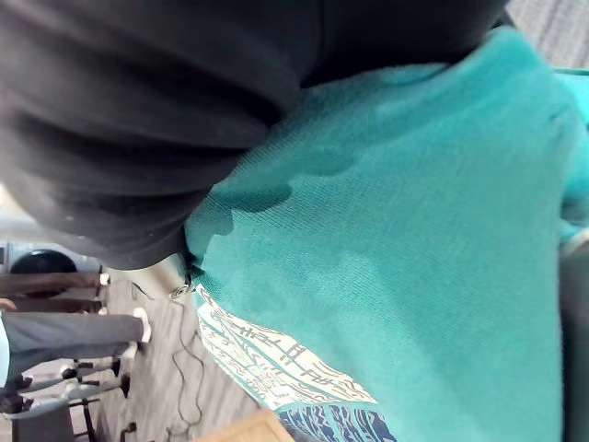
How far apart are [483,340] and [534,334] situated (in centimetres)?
1.0

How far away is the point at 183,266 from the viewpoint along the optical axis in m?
0.092

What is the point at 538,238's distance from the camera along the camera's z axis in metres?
0.060

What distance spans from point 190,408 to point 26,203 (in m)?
1.443

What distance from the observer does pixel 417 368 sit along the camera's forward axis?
0.231 feet

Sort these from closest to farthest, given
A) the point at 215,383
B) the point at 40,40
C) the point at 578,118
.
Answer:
1. the point at 40,40
2. the point at 578,118
3. the point at 215,383

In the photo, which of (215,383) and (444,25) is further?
(215,383)

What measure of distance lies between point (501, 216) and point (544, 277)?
0.016 meters

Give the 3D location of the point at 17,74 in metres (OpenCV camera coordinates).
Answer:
(-0.041, -0.024, 0.041)

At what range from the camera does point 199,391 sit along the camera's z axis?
1175 millimetres

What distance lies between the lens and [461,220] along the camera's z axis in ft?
0.199

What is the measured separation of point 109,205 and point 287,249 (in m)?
0.040

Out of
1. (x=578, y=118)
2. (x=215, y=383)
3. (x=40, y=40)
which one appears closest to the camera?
(x=40, y=40)

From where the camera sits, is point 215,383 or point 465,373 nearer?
point 465,373

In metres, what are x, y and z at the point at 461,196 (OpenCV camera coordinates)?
(0.037, -0.008, 0.059)

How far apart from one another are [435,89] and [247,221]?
2.11 inches

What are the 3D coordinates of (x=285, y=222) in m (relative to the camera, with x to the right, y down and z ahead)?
(0.000, -0.002, 0.061)

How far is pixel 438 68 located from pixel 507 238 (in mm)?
42

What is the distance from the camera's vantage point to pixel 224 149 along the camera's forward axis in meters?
0.043

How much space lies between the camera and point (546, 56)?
1.483ft

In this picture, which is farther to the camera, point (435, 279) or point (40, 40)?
point (435, 279)

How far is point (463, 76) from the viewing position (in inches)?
2.55

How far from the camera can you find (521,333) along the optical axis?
0.063m
